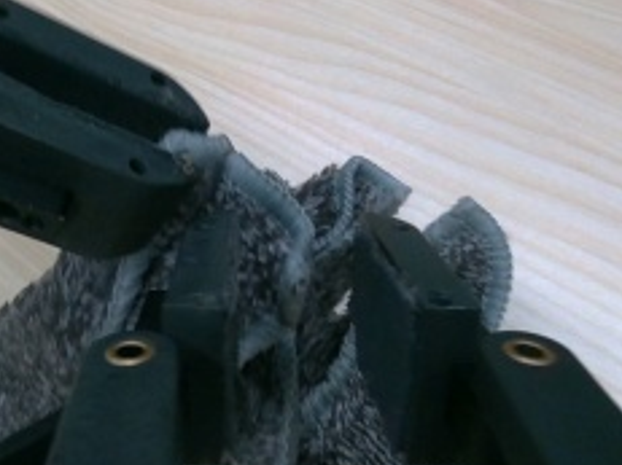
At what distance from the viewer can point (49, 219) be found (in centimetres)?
9.0

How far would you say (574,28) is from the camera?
250mm

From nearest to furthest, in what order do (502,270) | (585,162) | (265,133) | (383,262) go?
(383,262), (502,270), (585,162), (265,133)

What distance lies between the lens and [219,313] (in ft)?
0.231

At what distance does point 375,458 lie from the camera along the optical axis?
0.152 m

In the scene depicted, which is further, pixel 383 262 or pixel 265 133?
pixel 265 133

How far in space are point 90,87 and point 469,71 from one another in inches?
6.94

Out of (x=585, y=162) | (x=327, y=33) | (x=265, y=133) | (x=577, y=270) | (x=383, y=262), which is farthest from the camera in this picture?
(x=327, y=33)

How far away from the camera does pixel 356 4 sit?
0.271 meters

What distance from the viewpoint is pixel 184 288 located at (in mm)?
74

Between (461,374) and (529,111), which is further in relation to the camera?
(529,111)

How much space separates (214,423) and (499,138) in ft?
0.592

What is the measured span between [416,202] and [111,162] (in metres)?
0.138

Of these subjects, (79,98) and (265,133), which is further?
(265,133)

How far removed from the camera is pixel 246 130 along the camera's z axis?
23.7cm

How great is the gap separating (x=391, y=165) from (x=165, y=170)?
0.134 m

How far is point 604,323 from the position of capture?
184 mm

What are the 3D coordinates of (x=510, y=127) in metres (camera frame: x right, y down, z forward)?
(0.073, -0.039, 0.226)

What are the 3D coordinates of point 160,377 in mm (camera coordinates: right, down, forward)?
(-17, 16, 63)

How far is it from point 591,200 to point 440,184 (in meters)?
0.049

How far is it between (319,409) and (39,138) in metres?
0.102

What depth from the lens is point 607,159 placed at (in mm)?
215

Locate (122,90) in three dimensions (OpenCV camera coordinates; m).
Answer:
(-0.036, -0.027, 0.107)
